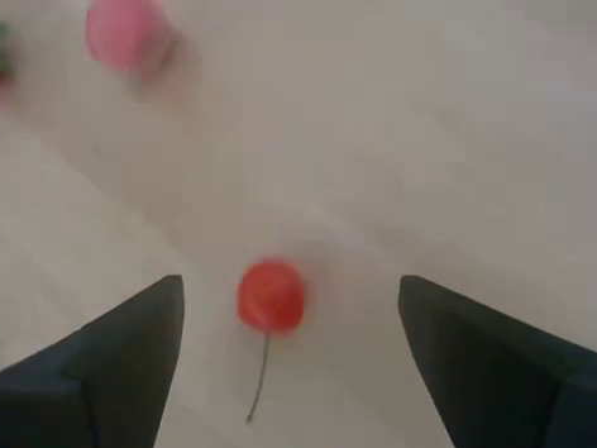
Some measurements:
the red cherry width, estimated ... 24 mm
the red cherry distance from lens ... 138 mm
